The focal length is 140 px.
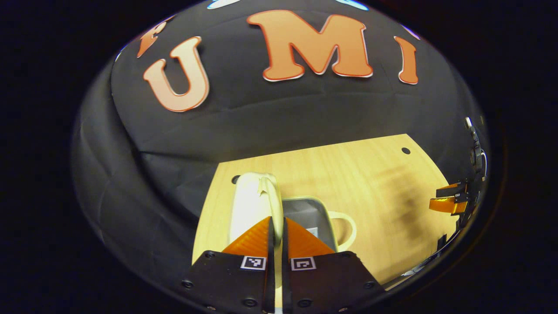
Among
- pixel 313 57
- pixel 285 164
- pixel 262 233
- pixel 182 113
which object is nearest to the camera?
pixel 262 233

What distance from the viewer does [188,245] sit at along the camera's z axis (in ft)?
1.907

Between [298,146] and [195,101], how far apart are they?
1.670ft

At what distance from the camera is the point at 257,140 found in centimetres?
61.5

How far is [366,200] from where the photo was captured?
43.6cm

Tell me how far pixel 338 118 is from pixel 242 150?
0.474 m

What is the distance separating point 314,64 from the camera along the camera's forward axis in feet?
1.178

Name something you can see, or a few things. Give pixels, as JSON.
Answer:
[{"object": "lid", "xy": [253, 205]}]

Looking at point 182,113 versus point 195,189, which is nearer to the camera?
point 182,113

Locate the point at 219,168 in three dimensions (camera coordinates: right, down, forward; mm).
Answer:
(-333, 57, 731)

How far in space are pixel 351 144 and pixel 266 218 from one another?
0.699m

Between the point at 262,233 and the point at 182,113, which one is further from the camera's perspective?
the point at 182,113

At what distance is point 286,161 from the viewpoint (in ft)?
2.253

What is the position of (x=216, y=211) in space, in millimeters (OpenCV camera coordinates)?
(-265, 253, 523)

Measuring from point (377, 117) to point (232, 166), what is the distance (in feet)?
2.629

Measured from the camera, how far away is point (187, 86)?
374mm

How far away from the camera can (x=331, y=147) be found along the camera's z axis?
2.293 feet

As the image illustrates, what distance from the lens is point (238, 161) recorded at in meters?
0.742
